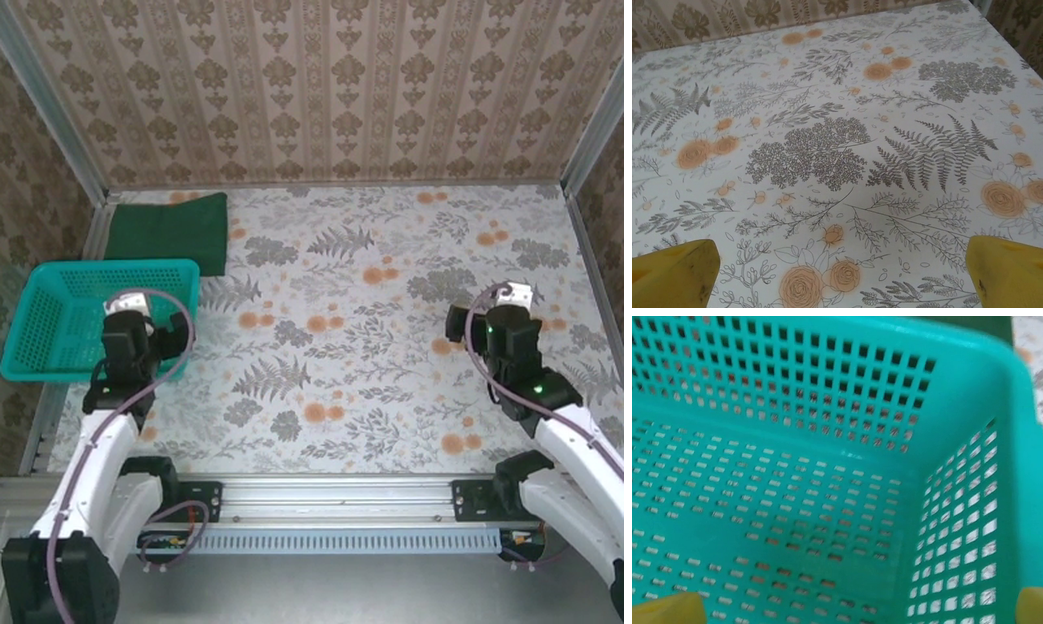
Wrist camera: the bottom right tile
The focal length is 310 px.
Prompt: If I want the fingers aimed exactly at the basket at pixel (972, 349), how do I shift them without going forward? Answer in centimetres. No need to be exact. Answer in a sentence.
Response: The planar move that aligns the end effector with the basket at pixel (972, 349) is 6 centimeters right and 7 centimeters up.

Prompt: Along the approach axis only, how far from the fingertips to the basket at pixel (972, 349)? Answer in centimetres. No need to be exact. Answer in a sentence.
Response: Moving straight along its axis, the tool tip reaches the level of the basket at pixel (972, 349) after 12 centimeters.

